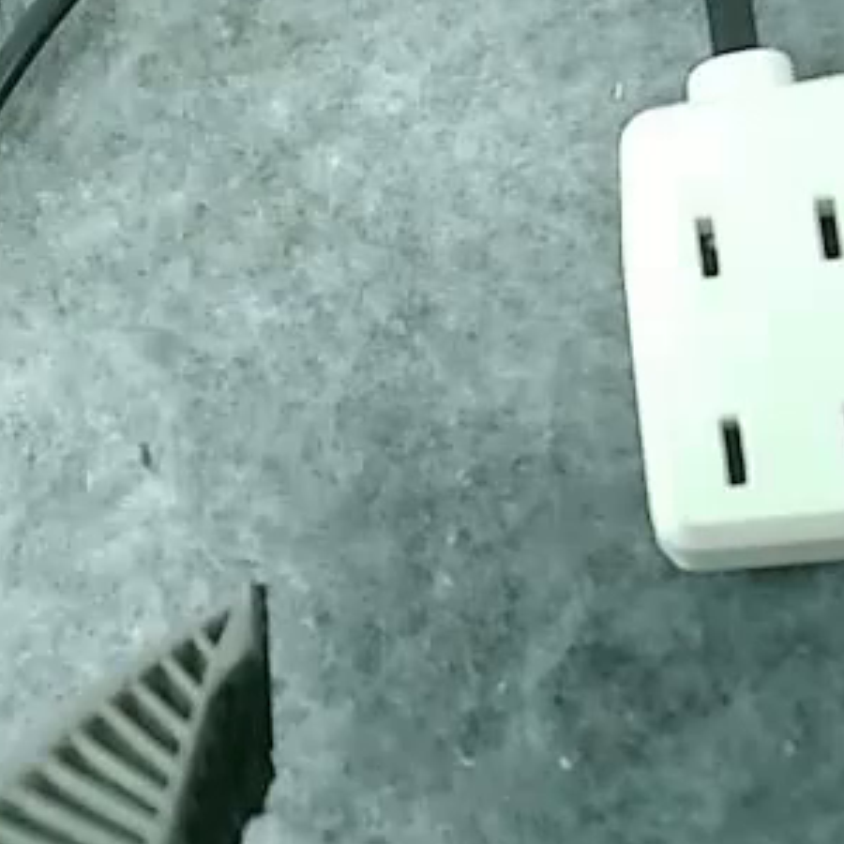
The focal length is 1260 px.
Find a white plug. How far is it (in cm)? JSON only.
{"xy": [797, 417], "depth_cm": 12.7}
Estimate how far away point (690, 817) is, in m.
0.140
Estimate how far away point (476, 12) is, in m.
0.169
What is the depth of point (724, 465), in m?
0.128
